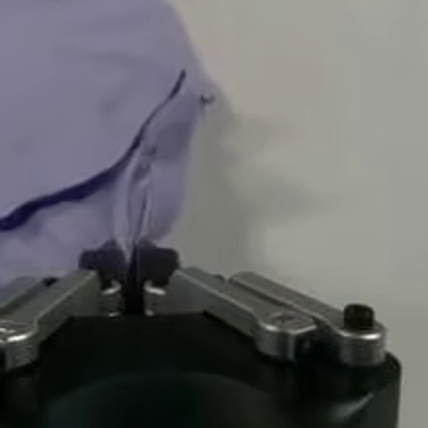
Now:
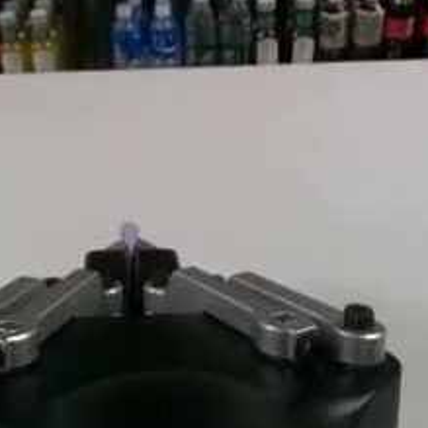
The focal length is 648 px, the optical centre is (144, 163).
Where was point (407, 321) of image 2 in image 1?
[346, 103]
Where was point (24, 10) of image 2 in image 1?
out of view
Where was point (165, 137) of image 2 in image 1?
out of view
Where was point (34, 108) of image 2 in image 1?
out of view
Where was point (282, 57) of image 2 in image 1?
out of view
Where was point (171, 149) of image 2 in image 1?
out of view
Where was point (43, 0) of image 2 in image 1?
out of view
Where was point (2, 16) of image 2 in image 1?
out of view
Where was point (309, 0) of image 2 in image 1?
out of view
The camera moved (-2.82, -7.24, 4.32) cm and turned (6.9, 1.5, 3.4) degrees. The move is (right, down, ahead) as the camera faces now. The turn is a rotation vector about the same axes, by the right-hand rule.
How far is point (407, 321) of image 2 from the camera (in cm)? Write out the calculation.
In image 1: (346, 103)
Lens distortion: small
With the camera's turn undone = (346, 103) rotated by (-6.9, -1.5, -3.4) degrees = (325, 170)
Parallax in y = 170 - 321 = -151 px
Pixels from centre = 170 - 163 = 7 px
Depth = (focal length × move down - pixels from centre × move ahead) / parallax = (648 × (-7.24) - 7 × 4.32) / (-151) = (-4691.52 - 30.24) / (-151) = -4721.76 / (-151) = 31.3 cm
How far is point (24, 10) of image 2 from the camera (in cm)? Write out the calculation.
In image 1: out of view, so can't triangulate
Estimated depth ≈ 142.3 cm
